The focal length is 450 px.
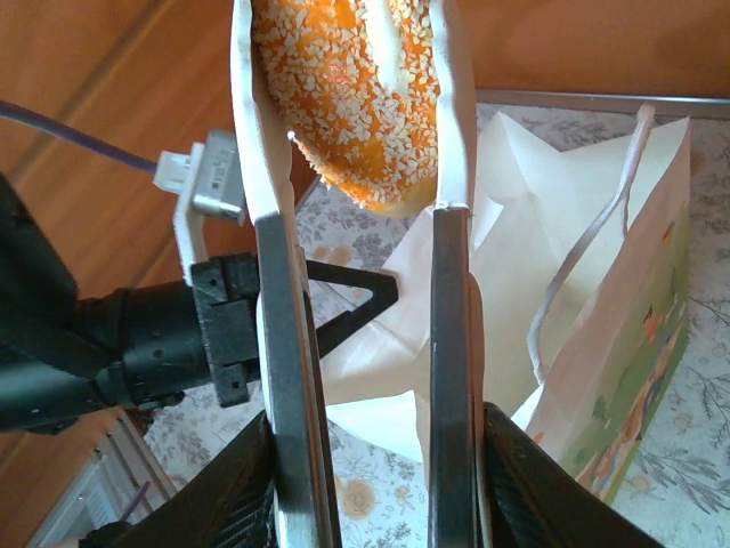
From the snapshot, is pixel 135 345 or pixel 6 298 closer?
pixel 6 298

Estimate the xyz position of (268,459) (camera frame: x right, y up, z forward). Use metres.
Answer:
(-0.017, -0.032, 0.079)

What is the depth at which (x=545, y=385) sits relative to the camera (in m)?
0.178

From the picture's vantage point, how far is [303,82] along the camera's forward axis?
0.107 meters

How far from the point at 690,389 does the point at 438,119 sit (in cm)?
39.8

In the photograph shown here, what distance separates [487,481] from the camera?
0.263ft

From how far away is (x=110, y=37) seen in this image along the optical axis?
0.560m

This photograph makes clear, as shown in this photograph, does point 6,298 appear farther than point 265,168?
Yes

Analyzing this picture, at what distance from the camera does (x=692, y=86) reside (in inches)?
19.79

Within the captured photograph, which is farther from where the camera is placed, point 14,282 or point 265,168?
point 14,282

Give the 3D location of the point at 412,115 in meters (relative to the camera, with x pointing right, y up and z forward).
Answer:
(0.011, 0.039, 0.106)

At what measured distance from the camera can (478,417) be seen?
8.0 cm

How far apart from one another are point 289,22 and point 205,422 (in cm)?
64.1

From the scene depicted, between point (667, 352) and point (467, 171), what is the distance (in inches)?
12.45

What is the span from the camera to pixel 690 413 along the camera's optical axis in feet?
1.192

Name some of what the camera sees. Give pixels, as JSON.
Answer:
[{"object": "open bag", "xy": [569, 320]}, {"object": "ring", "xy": [361, 103]}]

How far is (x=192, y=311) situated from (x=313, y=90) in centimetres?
13.9

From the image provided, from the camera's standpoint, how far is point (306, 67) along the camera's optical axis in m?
0.105
